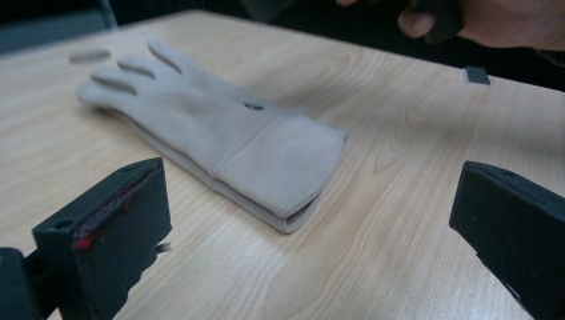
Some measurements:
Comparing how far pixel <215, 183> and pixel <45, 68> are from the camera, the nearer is pixel <215, 183>.
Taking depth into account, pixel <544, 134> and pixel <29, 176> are 399 millimeters apart.
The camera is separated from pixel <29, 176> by 199 millimeters.
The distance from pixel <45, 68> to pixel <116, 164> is 245 millimeters.
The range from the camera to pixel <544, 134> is 242 millimeters.
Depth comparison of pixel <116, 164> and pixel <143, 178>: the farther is pixel <116, 164>.
